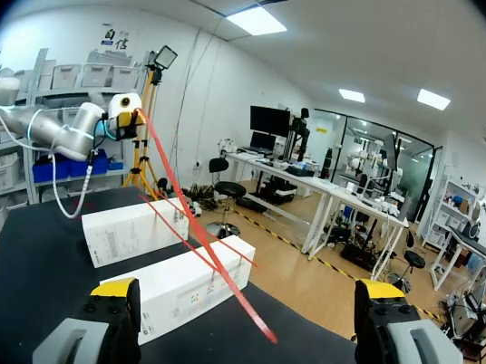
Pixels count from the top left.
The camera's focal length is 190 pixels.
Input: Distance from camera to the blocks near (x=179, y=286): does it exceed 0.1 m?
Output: yep
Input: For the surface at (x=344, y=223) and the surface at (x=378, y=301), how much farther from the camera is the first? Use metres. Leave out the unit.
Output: 2.55
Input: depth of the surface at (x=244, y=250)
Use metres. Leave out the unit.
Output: 0.34
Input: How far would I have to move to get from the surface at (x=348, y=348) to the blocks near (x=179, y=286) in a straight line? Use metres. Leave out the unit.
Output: 0.34
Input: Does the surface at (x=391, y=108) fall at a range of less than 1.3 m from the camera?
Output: nope
